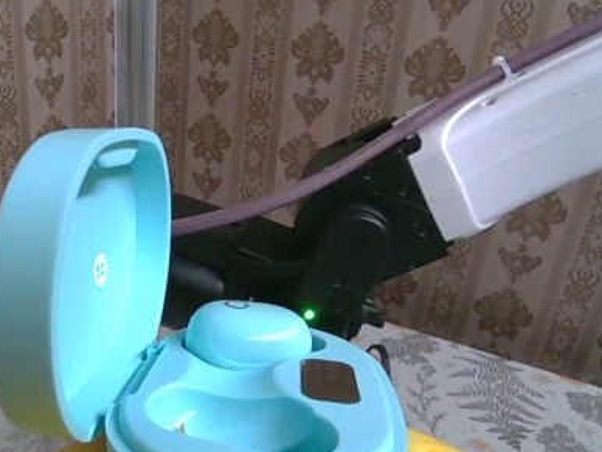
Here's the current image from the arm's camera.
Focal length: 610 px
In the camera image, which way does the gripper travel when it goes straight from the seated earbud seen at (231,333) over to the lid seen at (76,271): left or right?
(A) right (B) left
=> (B) left
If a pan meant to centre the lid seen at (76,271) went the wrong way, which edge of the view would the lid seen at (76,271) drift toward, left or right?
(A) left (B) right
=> (A) left
